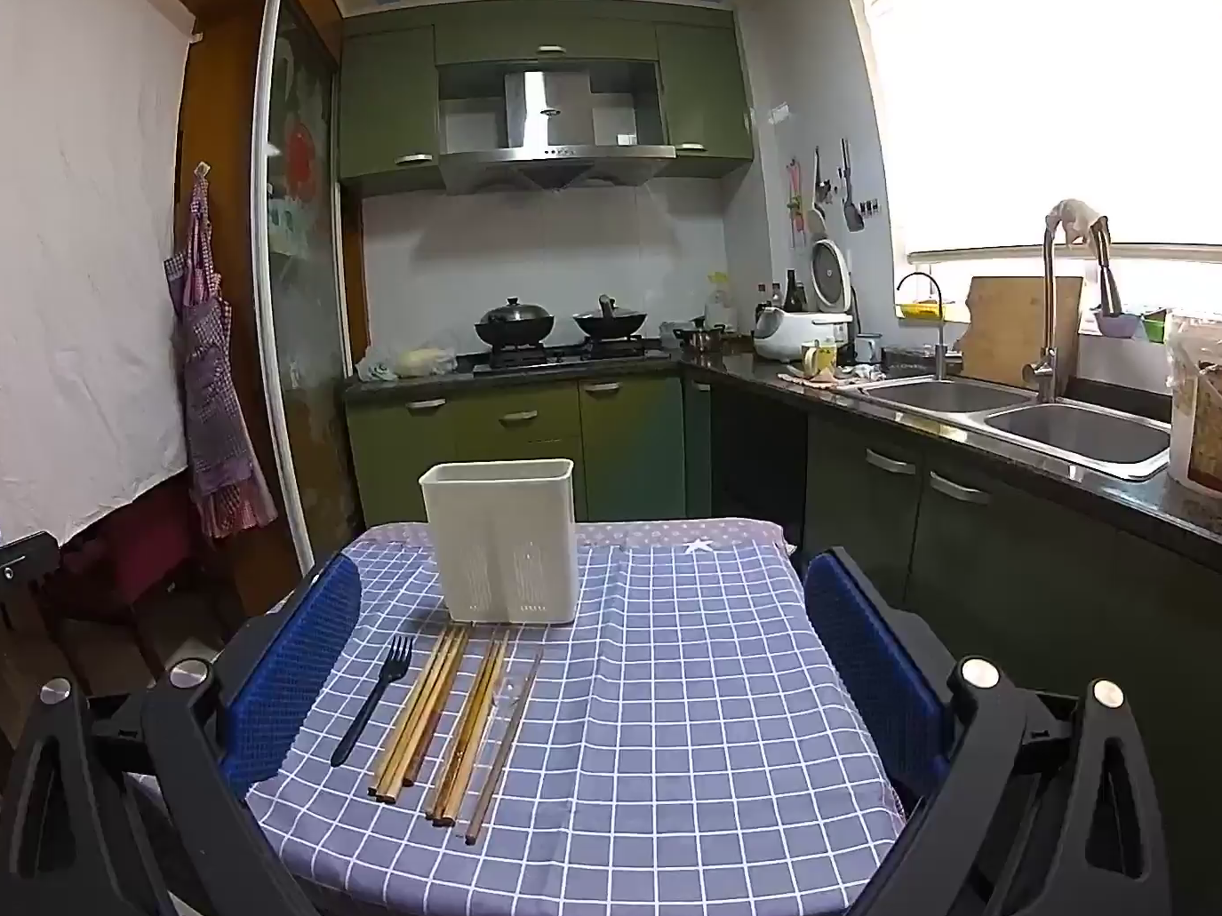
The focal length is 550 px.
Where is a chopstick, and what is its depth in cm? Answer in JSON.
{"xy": [514, 724], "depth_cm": 37.4}
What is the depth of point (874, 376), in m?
1.229
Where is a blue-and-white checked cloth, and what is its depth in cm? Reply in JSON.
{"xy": [696, 800], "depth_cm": 28.2}
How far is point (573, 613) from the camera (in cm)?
51.9
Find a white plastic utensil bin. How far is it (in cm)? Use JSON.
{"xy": [499, 520], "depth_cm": 49.7}
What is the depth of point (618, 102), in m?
2.349
